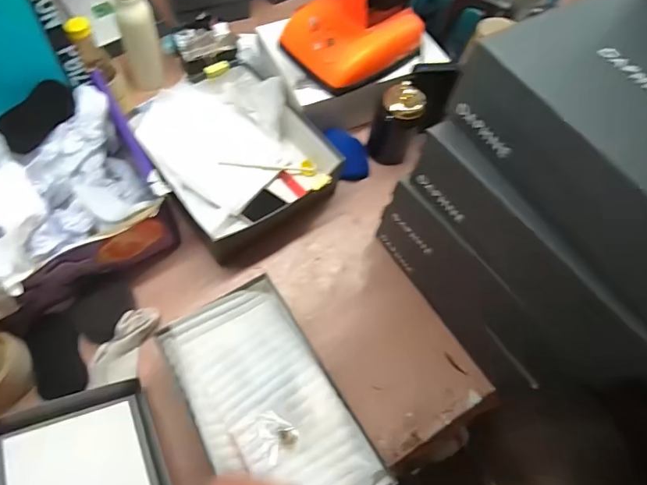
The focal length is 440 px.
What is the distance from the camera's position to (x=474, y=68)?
0.461 metres

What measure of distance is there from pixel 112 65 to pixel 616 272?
2.665ft

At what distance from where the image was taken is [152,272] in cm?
66.9

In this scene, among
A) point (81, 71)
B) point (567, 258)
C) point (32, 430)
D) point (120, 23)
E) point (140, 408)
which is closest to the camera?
point (567, 258)

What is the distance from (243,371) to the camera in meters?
0.557

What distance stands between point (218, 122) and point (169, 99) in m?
0.096

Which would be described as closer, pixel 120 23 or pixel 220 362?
pixel 220 362

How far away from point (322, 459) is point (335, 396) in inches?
2.76

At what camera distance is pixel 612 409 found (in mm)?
970

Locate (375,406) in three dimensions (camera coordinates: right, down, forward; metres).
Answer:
(0.066, 0.228, 0.650)

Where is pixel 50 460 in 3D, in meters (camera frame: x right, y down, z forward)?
(-0.332, 0.264, 0.505)

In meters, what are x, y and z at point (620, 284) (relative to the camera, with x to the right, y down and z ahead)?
(0.243, 0.032, 0.409)

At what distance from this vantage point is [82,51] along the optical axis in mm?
698

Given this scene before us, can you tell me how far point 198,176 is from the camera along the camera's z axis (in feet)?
2.400

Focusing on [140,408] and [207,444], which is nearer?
[207,444]

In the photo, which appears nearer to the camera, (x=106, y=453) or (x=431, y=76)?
(x=106, y=453)

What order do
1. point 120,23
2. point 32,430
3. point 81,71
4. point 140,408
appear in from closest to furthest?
point 32,430, point 140,408, point 81,71, point 120,23

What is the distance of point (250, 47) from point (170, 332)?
61.9 centimetres

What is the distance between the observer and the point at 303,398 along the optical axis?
0.552m

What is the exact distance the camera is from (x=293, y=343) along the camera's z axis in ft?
1.916

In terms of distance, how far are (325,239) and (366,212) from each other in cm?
8.6

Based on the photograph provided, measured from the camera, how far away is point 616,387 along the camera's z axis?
95.9cm

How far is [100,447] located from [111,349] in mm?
127
